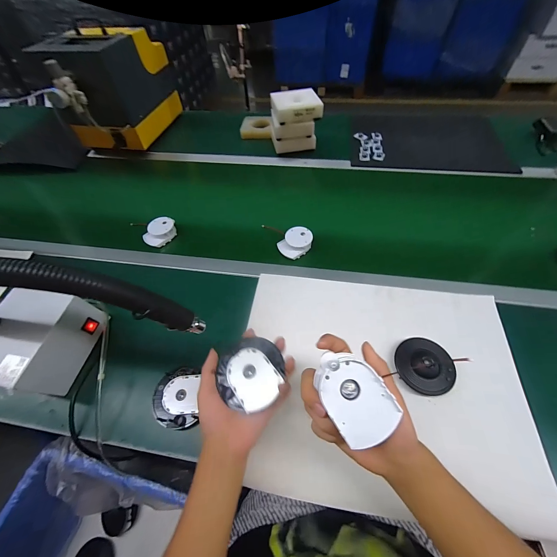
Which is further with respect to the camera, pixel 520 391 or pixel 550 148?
pixel 550 148

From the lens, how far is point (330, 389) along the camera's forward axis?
24.2 centimetres

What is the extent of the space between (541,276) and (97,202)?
1.51m

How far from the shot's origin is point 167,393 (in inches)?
17.21

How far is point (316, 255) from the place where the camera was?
3.483 ft

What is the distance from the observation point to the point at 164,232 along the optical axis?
2.120ft

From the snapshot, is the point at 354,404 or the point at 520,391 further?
the point at 520,391

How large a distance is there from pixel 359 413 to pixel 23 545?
2.569ft

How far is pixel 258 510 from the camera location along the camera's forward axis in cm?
48.6

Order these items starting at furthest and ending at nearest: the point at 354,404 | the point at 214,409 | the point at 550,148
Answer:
1. the point at 550,148
2. the point at 214,409
3. the point at 354,404

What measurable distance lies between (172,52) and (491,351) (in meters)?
2.75

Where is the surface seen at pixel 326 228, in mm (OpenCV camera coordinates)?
(196, -204, 1038)

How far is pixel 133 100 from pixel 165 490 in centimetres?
105.1

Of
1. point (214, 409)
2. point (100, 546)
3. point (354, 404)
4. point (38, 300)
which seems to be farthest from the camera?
point (100, 546)

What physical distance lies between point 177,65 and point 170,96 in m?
1.58

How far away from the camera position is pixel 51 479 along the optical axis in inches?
20.62

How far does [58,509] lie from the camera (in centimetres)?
58.1

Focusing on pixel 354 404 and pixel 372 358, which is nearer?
pixel 354 404

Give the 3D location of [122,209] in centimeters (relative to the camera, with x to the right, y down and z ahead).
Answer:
(-67.3, -29.8, 110.0)

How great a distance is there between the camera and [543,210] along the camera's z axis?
752 millimetres

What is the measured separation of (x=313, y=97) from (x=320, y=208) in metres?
0.37

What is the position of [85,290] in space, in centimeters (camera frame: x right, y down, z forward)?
(-19.7, 1.2, 26.0)

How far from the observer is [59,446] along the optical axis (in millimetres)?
543
